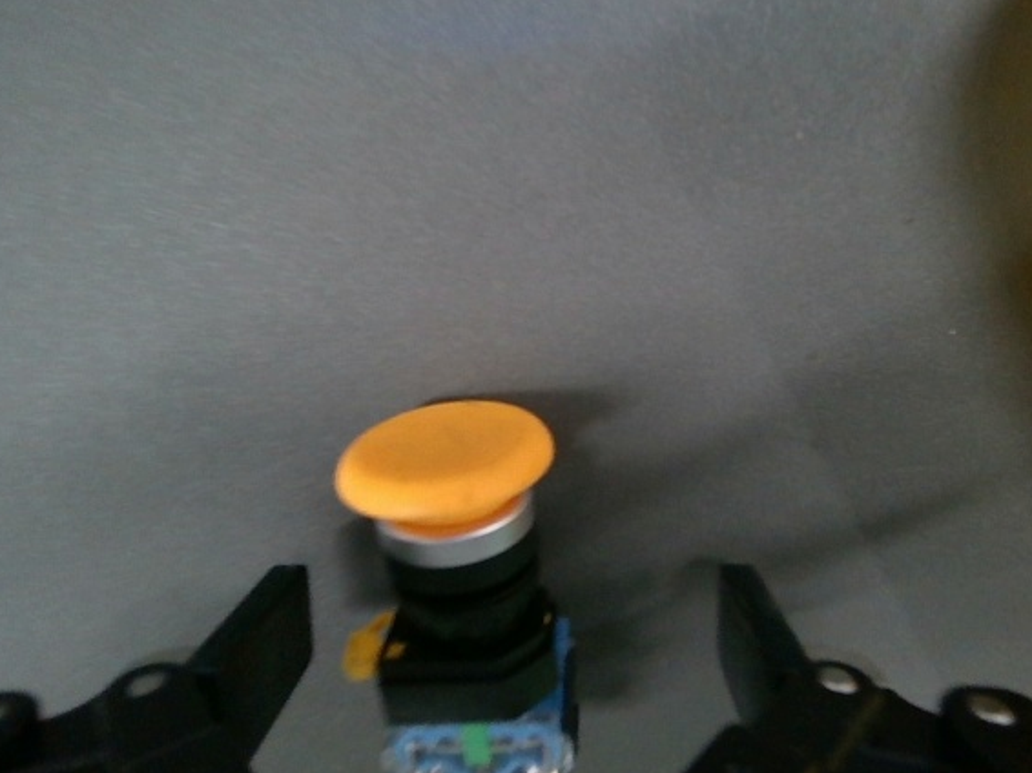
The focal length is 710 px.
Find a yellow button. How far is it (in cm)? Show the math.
Location: (442, 465)
Edge pixels: (336, 473), (553, 455)
Size in pixels = √((553 - 336)² + (473 - 455)²) = 218 px
Actual size ≈ 3.8 cm
Distance = focal length · actual size / size in pixels = 710 · 3.8 / 218 = 12.4 cm
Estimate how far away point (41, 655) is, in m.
0.164
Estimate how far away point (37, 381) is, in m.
0.147
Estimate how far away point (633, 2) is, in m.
0.125
